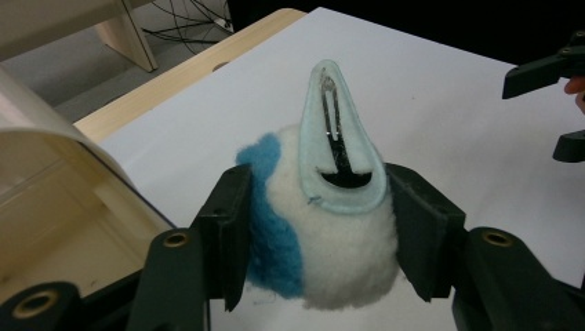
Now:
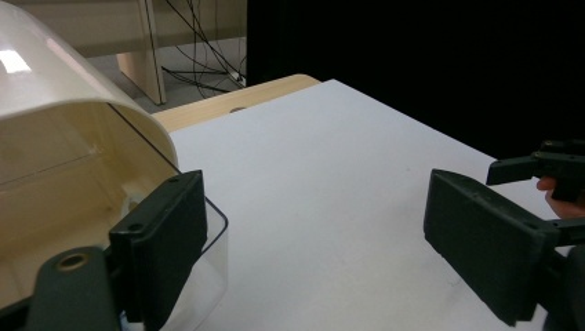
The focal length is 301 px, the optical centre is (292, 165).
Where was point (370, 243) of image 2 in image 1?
hidden
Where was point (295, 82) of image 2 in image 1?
[280, 18]
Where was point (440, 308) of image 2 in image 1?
hidden
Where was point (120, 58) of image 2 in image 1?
[99, 29]
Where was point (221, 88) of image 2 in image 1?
[209, 40]
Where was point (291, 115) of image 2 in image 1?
[278, 60]
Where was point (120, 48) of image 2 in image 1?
[94, 19]
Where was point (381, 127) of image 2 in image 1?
[378, 53]
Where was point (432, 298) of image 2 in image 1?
hidden
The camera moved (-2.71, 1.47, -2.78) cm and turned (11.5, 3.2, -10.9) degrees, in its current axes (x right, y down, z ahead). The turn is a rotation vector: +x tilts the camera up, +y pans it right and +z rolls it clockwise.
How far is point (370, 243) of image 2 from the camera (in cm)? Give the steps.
In image 1: hidden, so can't triangulate
Depth ≈ 34.8 cm
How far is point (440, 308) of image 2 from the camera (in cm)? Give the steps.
In image 1: hidden, so can't triangulate
Depth ≈ 29.7 cm
